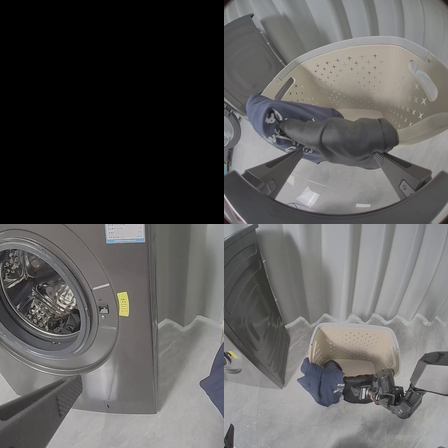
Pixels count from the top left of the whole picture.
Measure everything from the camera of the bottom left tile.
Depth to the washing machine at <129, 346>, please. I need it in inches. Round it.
Roughly 17 inches from the viewpoint.
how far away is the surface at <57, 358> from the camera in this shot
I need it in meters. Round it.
Approximately 0.52 meters.
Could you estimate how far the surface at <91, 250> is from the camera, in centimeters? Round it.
Estimated at 30 centimeters.
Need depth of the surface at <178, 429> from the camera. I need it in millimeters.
591 millimeters.
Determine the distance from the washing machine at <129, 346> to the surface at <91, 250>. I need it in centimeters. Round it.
About 23 centimeters apart.
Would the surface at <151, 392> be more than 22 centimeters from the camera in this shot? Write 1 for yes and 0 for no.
1
